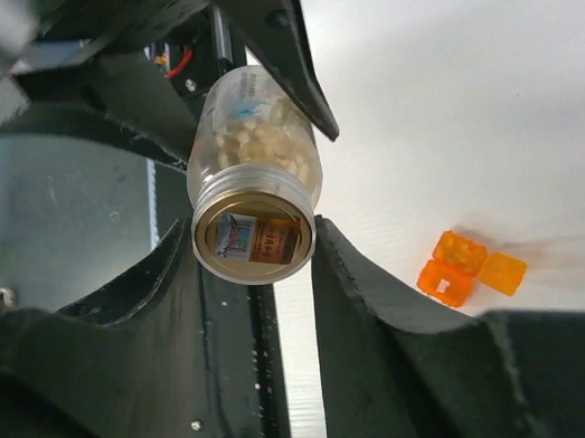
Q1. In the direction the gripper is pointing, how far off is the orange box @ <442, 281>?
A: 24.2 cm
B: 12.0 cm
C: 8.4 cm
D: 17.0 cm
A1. C

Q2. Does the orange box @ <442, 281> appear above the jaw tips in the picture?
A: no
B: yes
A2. A

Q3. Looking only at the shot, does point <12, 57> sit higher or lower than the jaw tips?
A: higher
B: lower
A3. A

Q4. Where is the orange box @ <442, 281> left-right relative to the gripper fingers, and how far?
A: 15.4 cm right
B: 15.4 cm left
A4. A

